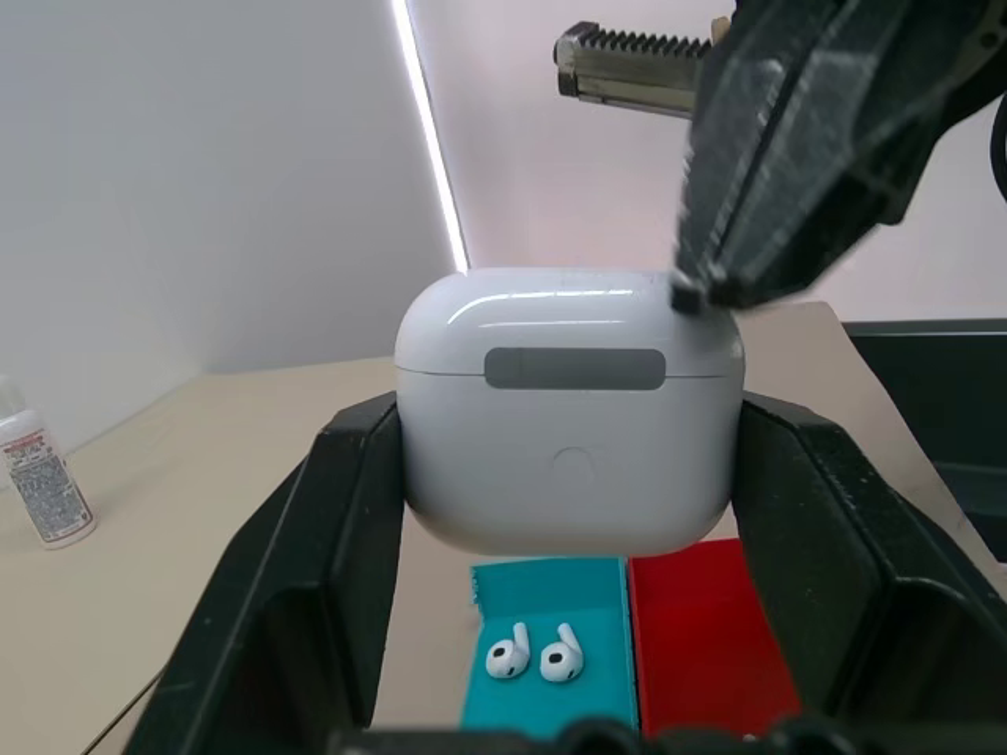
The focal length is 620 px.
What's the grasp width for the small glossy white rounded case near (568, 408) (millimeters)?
Approximately 48 mm
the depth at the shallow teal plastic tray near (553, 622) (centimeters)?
Approximately 28.1 cm
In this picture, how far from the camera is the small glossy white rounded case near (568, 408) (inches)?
Approximately 3.4 in
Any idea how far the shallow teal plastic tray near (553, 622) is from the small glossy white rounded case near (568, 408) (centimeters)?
Approximately 22.2 cm
